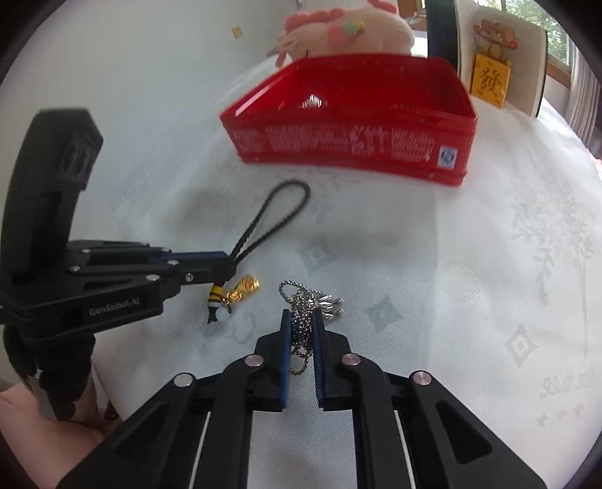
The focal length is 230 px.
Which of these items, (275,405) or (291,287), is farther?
(291,287)

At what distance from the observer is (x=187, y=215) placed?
0.24m

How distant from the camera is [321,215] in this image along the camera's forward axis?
185mm

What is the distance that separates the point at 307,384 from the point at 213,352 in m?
0.07

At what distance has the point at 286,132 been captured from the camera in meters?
0.19

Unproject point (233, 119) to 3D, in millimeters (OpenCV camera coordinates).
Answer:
(-67, -139, 198)

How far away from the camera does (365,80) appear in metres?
0.29

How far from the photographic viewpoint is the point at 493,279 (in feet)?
0.39

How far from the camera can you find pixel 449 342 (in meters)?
0.11

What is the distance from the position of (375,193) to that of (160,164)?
1.279 feet

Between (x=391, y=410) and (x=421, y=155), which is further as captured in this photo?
(x=421, y=155)

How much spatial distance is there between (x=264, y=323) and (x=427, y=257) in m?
0.12

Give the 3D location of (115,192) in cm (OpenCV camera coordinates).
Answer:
(-42.3, -14.8, 39.1)

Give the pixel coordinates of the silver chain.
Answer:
(301,320)

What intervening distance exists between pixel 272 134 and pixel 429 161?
145mm

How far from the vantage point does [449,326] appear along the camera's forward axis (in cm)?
11.5

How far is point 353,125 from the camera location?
0.16m

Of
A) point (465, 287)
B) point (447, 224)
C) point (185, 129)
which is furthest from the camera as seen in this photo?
point (185, 129)
